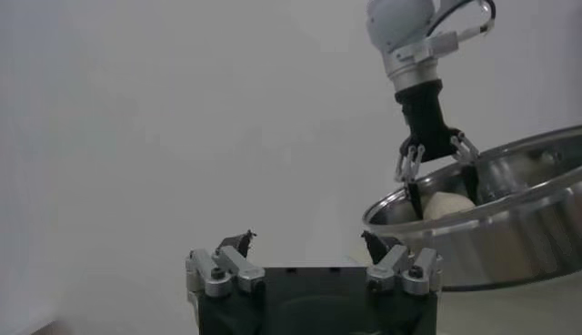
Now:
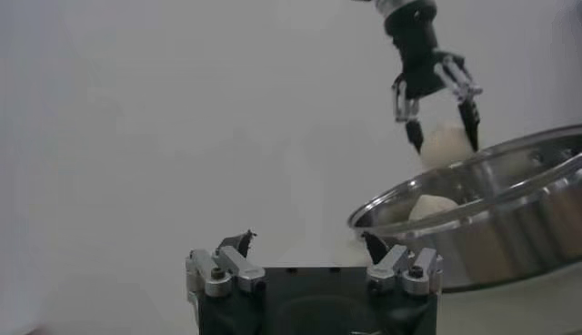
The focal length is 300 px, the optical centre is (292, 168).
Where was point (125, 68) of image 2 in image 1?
[135, 64]
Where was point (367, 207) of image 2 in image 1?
[381, 203]
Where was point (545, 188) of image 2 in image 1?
[568, 189]
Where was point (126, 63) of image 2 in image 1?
[136, 58]
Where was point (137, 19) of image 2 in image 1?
[147, 14]
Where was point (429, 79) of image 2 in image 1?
moved
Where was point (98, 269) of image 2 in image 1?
[111, 264]
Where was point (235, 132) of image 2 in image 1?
[245, 127]
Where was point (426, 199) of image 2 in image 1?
[440, 197]
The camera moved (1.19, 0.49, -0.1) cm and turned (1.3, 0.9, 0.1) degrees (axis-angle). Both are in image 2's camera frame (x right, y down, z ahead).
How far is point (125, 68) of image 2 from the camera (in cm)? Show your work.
In image 1: (135, 64)
Lens distortion: small
Without the rotation = (135, 64) rotated by (-1.3, -0.9, -0.1) degrees = (130, 71)
Disparity in x = 130 - 125 = 5 px, too small to triangulate
Estimated depth ≈ 62.1 cm
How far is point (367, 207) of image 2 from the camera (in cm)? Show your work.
In image 1: (381, 203)
Lens distortion: small
Without the rotation = (381, 203) rotated by (-1.3, -0.9, -0.1) degrees = (376, 210)
Disparity in x = 376 - 367 = 9 px, too small to triangulate
Estimated depth ≈ 44.0 cm
